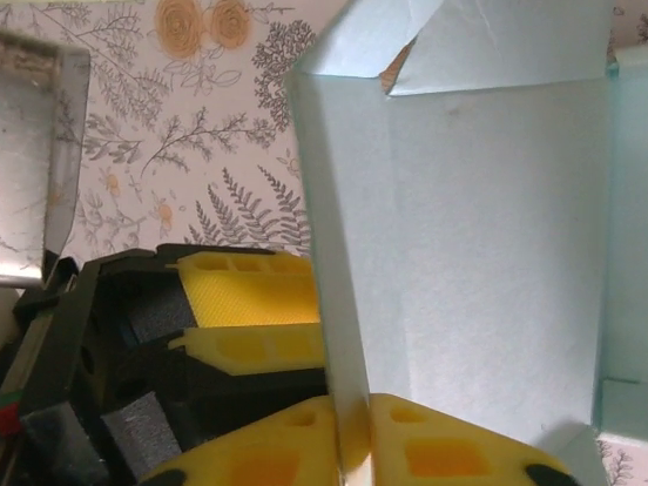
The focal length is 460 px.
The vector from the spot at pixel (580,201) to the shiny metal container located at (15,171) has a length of 0.179 m.
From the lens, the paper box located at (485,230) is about 0.132 m away.
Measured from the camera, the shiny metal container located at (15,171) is 0.077 m away.
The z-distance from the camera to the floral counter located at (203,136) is 0.305 m.
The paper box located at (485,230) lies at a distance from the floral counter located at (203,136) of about 0.224 m.
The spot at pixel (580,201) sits 0.173 m from the camera.
